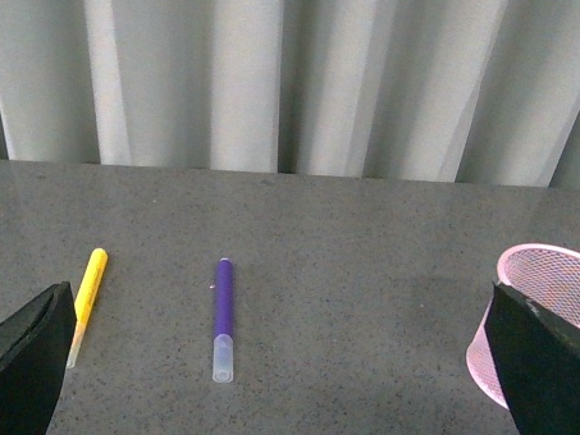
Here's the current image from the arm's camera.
From the lens, the cup at (562, 282) is about 15.3 in away.
With respect to the fingers, the purple pen at (223, 315) is located on the left.
From the viewpoint of this photo, the purple pen at (223, 315) is 17.2 in away.
The lateral correction needed for the cup at (562, 282) is to the right.
